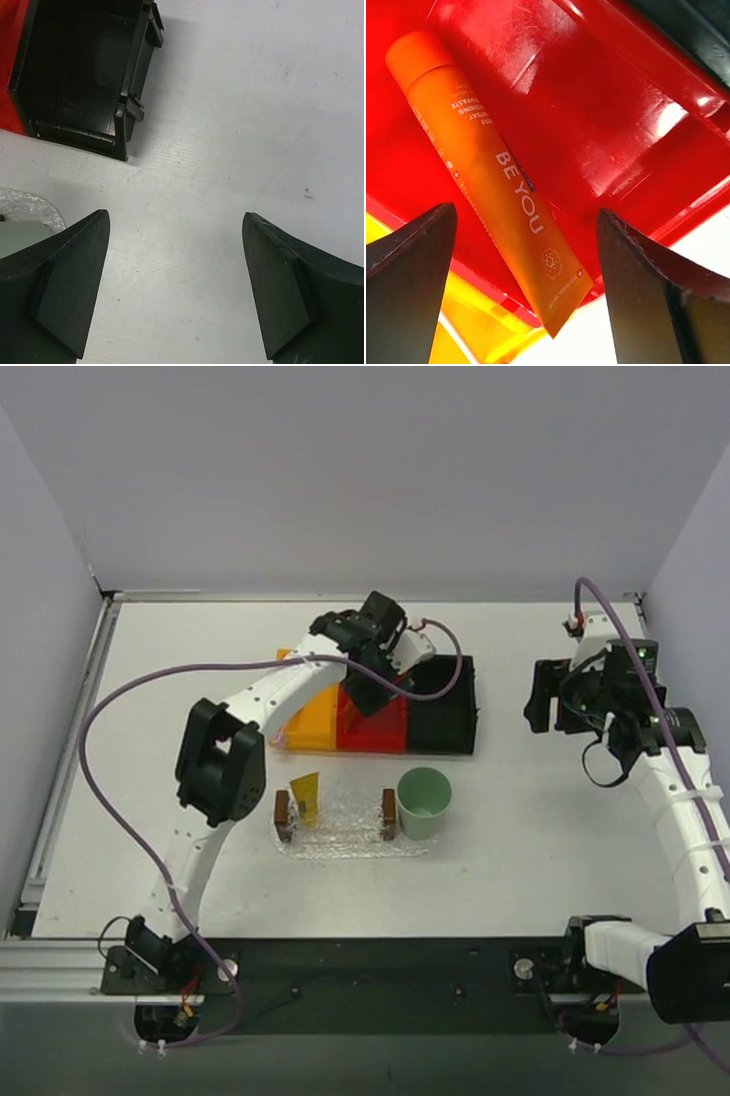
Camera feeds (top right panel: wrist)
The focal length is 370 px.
With respect to the gripper tips, the lateral displacement of the red bin at (613, 102) is 0.043 m right.
The distance separating the orange toothpaste tube at (490, 185) from the fingertips is 0.022 m.
The camera depth at the red bin at (613, 102) is 0.185 m.
